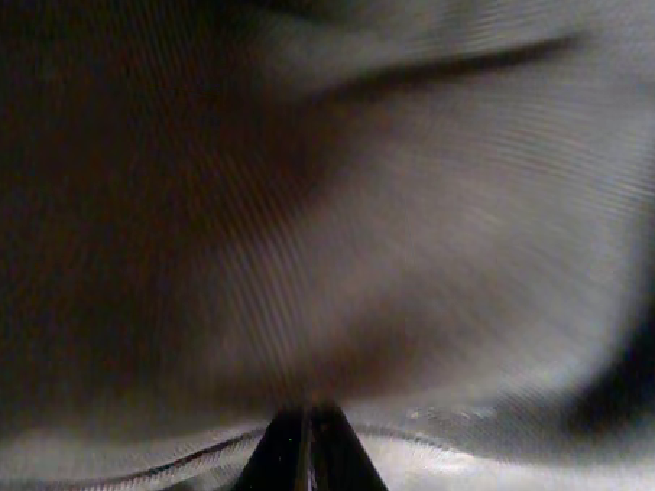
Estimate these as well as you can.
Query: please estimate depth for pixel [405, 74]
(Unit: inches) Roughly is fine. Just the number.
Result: 3
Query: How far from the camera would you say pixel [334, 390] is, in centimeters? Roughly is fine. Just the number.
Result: 11
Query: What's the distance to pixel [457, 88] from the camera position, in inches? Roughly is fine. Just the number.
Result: 3
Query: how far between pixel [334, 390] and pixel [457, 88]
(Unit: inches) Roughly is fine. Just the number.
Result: 3
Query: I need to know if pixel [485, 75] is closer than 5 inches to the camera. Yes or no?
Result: Yes.
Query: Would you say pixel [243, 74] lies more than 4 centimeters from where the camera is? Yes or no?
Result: Yes.
